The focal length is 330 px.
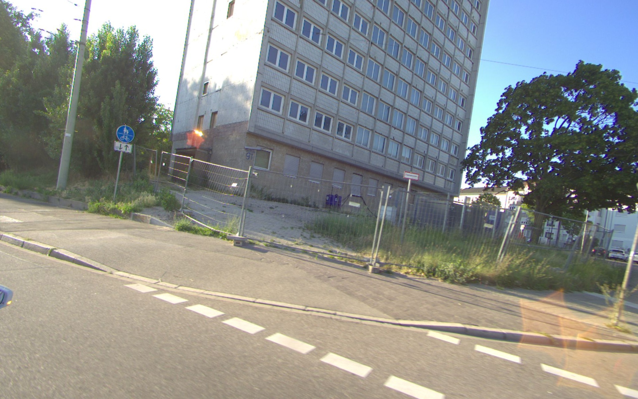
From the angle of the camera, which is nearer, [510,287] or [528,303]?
[528,303]

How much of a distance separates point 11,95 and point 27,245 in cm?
2086

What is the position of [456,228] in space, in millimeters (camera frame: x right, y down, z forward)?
(5120, 729, 12330)

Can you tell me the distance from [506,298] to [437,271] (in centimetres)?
159

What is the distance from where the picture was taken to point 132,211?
10.8 metres

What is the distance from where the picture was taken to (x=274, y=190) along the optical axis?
21.9 m

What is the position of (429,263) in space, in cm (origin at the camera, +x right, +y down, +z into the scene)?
(284, 138, 857)

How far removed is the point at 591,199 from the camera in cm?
1814

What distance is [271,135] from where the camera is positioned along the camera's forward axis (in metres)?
20.7

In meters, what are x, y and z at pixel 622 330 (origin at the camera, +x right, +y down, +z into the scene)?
(5.55, 2.15, 6.03)

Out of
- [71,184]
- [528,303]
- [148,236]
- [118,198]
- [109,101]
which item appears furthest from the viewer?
[71,184]

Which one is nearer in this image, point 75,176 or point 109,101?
point 109,101

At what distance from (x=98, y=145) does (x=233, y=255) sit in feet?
42.1

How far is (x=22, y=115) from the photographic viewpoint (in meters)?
19.5

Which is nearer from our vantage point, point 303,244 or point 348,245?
point 303,244

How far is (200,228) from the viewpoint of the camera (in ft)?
31.9

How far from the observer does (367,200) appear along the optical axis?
1113 inches

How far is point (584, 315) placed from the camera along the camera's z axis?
692 centimetres

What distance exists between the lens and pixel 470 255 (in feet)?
33.4

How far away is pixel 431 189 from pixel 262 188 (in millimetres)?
19877

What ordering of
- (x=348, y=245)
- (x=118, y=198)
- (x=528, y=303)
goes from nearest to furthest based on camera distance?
(x=528, y=303) → (x=348, y=245) → (x=118, y=198)

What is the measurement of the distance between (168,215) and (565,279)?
12.5 meters

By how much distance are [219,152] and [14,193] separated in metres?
10.9
